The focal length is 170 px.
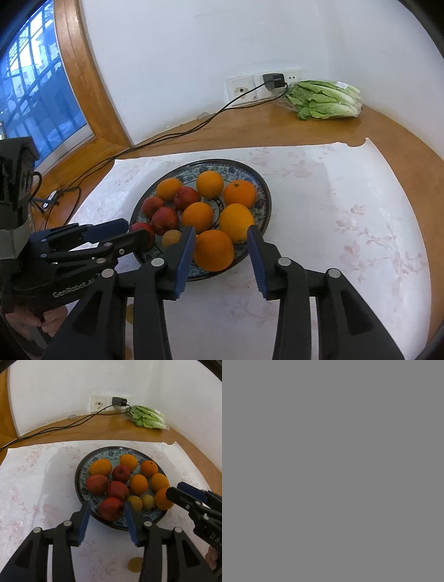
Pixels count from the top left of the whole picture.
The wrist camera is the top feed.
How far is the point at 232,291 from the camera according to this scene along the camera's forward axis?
0.434 feet

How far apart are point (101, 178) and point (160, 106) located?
10.44 inches

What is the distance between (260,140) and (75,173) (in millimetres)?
606

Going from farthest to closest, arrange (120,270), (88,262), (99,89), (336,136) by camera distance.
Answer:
(99,89) → (336,136) → (120,270) → (88,262)

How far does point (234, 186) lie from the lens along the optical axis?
179mm

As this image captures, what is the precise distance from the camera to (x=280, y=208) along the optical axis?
0.610 feet

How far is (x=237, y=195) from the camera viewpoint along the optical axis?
6.81 inches

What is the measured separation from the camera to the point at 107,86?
1.117 ft

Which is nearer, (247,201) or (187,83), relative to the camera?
(247,201)

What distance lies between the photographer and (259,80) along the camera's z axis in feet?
1.466

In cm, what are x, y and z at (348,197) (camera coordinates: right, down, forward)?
(15.0, 1.4, 16.3)

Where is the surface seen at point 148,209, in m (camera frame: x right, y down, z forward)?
(-0.090, 0.028, 0.192)

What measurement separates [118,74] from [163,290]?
20.46 inches

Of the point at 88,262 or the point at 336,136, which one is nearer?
the point at 88,262

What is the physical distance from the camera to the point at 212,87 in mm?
440

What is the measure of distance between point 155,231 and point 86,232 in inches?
3.18

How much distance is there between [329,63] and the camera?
0.420 m

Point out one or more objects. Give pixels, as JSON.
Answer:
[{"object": "brown wooden table", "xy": [402, 155]}]
